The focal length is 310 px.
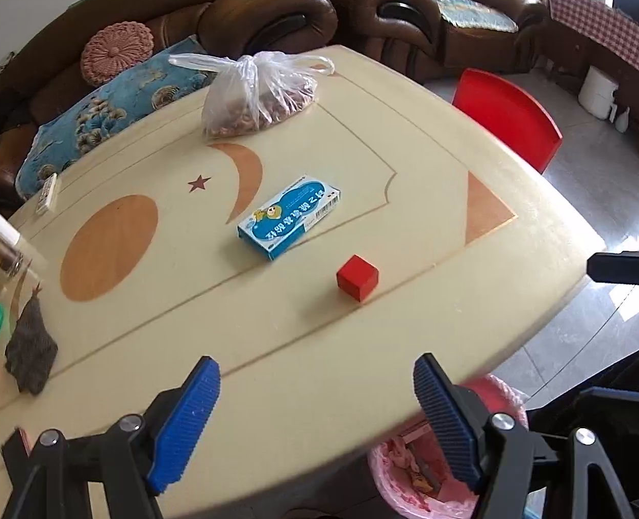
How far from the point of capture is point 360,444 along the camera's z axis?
0.780 ft

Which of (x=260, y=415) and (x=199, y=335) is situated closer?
(x=260, y=415)

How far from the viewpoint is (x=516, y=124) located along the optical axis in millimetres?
516

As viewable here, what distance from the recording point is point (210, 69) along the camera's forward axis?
0.45m

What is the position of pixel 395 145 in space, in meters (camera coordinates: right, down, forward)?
(0.113, -0.171, 0.437)

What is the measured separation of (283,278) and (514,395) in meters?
0.40

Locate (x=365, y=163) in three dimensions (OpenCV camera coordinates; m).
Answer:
(0.064, -0.134, 0.420)

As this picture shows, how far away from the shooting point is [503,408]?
15.87 inches

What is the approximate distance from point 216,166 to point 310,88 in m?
0.23

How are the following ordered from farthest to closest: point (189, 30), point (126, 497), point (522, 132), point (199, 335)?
point (189, 30)
point (522, 132)
point (199, 335)
point (126, 497)

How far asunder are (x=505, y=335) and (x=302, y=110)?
18.64 inches

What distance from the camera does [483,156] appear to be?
0.41 meters

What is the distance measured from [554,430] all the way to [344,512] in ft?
1.56

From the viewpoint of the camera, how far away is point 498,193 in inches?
14.57

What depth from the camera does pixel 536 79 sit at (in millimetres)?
1524

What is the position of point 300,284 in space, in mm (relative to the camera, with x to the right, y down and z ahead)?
(-20, 26, 329)

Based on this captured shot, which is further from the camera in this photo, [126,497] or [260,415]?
[260,415]

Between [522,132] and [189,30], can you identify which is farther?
[189,30]

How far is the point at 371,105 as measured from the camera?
0.51 m

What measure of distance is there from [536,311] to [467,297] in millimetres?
85

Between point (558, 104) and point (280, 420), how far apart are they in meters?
2.17

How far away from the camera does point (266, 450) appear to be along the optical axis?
0.24m

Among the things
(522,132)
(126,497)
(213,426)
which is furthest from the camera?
(522,132)
